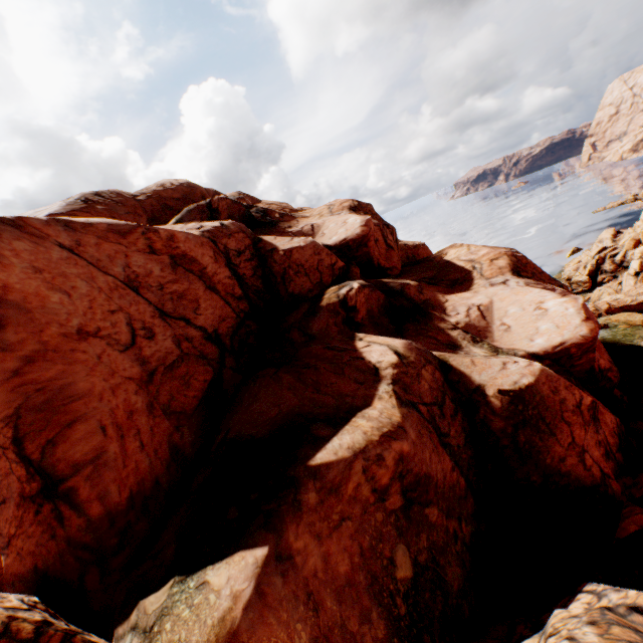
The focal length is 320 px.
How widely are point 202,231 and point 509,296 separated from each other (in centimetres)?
2014

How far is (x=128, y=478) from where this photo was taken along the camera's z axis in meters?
9.57

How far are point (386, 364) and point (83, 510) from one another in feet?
37.3

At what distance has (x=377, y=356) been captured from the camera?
14969mm

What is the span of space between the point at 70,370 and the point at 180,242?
31.3ft

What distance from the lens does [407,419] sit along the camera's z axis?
37.2 ft

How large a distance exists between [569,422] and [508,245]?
77328 millimetres

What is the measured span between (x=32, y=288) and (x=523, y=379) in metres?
19.4

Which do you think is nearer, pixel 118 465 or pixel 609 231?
pixel 118 465

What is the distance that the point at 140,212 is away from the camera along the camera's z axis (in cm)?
2753

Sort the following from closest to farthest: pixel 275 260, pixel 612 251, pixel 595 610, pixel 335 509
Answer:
pixel 595 610 < pixel 335 509 < pixel 275 260 < pixel 612 251

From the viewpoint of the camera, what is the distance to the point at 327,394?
43.3 feet

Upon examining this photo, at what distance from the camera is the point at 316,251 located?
22906mm

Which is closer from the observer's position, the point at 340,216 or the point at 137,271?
the point at 137,271

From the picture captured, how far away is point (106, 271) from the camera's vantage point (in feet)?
46.6

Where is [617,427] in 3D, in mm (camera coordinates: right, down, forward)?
(15156, 5430, 16469)

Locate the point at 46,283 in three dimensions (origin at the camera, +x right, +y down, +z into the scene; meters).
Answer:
(-9.67, -1.33, 11.31)

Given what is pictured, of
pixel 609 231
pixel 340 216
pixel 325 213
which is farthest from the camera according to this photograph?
pixel 609 231

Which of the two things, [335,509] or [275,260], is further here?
[275,260]

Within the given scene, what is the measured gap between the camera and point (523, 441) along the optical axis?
13.7 m

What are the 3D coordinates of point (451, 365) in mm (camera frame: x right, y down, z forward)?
(6386, 2145, 15781)

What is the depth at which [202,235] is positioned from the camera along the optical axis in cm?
2033

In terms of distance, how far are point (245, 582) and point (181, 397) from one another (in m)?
9.05
